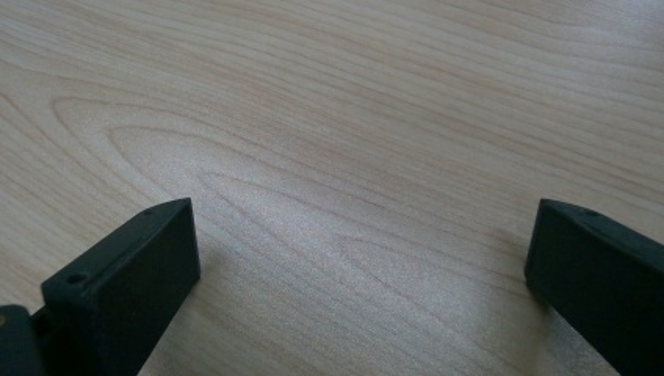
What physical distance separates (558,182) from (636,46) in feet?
0.261

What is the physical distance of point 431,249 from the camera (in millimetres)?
98

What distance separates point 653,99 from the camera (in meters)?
0.123

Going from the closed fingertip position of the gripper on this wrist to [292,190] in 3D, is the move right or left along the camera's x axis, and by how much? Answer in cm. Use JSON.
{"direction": "left", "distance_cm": 2.1}

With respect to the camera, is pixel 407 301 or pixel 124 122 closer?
pixel 407 301

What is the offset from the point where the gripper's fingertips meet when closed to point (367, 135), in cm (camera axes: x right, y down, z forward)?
(0.3, -2.4, 0.4)

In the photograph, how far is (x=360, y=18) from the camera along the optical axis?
0.144 meters

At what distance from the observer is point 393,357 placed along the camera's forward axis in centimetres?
8.6

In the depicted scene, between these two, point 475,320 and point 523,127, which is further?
point 523,127

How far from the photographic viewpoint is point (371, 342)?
0.087 metres

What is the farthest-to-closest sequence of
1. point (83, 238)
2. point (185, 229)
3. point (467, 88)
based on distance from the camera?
point (467, 88) > point (83, 238) > point (185, 229)

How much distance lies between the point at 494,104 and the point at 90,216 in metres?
0.140

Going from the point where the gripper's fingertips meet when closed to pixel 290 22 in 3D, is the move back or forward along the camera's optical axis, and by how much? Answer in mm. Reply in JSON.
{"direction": "forward", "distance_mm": 31}

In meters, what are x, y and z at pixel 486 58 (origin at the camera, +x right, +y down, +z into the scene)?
(0.061, -0.051, 0.133)

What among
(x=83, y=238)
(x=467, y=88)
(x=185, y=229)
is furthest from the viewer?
(x=467, y=88)

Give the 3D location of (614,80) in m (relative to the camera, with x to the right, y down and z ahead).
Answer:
(0.107, -0.040, 0.128)

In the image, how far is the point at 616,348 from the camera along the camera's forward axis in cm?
6.3

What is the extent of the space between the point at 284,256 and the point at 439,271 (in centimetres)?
4.4

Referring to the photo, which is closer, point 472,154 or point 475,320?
point 475,320

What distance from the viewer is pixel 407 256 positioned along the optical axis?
9.8 cm

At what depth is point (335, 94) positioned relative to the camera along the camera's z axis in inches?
4.93

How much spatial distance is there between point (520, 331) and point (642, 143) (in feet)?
0.268

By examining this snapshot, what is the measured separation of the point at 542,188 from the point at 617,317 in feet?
0.173

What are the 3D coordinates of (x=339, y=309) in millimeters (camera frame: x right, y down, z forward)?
(2, 33, 91)

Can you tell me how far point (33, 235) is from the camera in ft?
0.331

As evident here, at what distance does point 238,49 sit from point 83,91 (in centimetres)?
6.0

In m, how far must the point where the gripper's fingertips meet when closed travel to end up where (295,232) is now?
0.024
